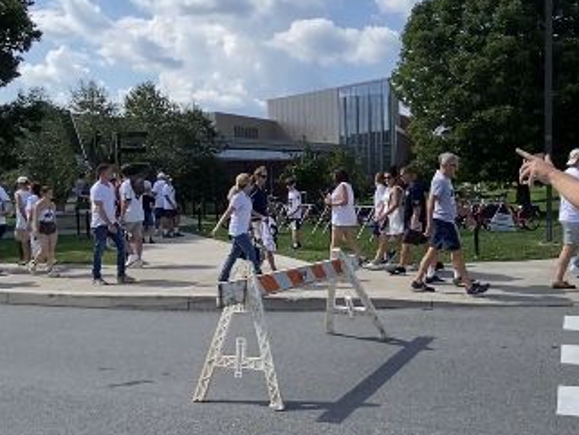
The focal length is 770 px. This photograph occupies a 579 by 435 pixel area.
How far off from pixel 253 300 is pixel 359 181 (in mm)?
39858

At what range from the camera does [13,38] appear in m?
29.5

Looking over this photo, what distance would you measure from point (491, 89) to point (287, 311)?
78.6 ft

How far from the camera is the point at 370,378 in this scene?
6.34m

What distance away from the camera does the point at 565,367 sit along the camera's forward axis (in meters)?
6.43

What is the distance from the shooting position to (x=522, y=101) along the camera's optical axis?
3139 centimetres

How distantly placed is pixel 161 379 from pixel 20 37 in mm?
26058

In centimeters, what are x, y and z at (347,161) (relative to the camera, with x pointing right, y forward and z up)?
(343, 4532, 331)

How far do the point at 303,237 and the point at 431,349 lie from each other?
13590 mm

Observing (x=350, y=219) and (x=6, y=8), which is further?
(x=6, y=8)

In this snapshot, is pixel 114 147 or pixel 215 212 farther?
pixel 215 212

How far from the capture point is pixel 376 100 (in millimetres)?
78576

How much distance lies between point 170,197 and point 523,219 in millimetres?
9996

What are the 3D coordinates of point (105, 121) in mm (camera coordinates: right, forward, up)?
(-9647, 41126, 5047)

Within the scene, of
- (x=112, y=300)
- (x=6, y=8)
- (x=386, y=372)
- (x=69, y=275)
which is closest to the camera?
(x=386, y=372)

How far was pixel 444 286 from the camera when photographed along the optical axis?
10591 mm

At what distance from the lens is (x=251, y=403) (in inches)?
229

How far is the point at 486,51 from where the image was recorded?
31288 millimetres

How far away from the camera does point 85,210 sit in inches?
1068

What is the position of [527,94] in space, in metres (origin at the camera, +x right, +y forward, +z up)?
(9.83, 31.25, 5.06)

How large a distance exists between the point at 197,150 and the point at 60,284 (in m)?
23.3

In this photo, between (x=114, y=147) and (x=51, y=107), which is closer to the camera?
(x=114, y=147)

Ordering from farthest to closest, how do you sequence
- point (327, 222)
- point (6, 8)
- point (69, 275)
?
1. point (6, 8)
2. point (327, 222)
3. point (69, 275)
